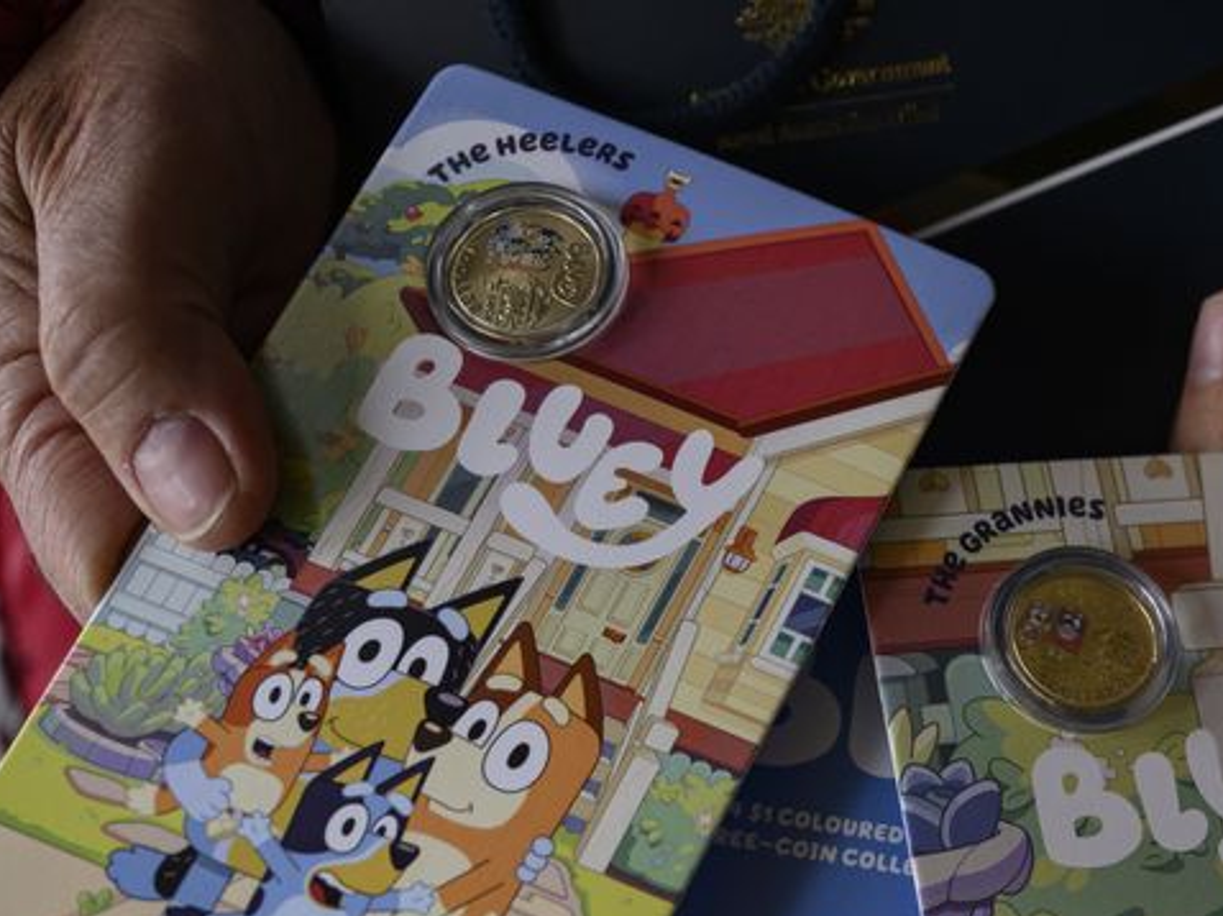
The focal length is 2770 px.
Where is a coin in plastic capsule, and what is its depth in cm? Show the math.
Location: (525, 272)
Endpoints: (428, 282), (625, 264)
Span in the image = √((625 − 428)² + (282 − 264)²) = 198 px
Physical span ≈ 3.0 cm
Distance from the camera = focal length × physical span ÷ span in the image = 2770 × 3.0 ÷ 198 = 42.0 cm
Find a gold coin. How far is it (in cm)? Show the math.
Location: (1080, 640)
Endpoints: (988, 605), (1173, 676)
Span in the image = √((1173 − 988)² + (676 − 605)²) = 198 px
Physical span ≈ 3.0 cm
Distance from the camera = focal length × physical span ÷ span in the image = 2770 × 3.0 ÷ 198 = 42.0 cm
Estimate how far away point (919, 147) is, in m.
0.45
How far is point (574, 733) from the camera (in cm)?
40.2
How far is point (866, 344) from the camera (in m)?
0.42
